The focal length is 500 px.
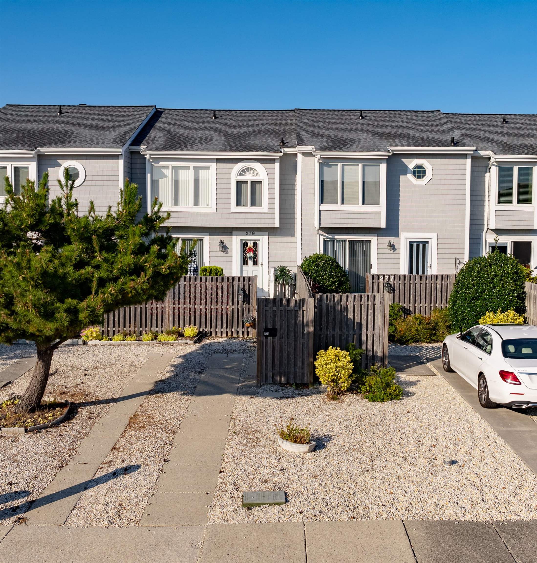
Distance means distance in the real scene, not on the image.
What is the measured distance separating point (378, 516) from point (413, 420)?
9.84ft

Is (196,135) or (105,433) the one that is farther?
(196,135)

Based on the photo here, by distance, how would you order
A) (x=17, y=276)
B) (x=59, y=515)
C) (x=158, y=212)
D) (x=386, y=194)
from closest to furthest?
(x=59, y=515) → (x=17, y=276) → (x=158, y=212) → (x=386, y=194)

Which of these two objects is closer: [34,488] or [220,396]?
[34,488]

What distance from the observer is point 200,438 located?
24.3ft

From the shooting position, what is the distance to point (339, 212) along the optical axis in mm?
18516

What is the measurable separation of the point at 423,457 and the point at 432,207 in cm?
1407

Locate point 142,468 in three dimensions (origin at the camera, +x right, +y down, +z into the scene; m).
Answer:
(-1.61, 2.39, 6.43)

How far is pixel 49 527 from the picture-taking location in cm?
510

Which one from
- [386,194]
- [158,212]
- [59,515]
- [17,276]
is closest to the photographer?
[59,515]

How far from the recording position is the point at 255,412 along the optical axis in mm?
8469

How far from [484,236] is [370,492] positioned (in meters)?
16.2

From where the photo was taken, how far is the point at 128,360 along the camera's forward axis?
1205 cm

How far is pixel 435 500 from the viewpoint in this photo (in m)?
5.56

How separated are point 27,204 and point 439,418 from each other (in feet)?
23.5

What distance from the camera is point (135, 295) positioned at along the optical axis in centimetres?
754

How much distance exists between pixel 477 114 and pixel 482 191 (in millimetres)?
5850

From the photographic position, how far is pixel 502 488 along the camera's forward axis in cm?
587

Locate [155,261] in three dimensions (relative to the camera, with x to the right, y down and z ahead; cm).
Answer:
(-166, -30, 744)

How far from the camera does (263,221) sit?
739 inches

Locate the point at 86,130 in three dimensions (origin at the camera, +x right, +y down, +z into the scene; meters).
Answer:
(-7.29, -6.04, 20.17)

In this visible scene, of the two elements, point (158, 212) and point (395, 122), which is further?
point (395, 122)

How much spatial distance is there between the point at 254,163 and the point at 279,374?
10827 mm
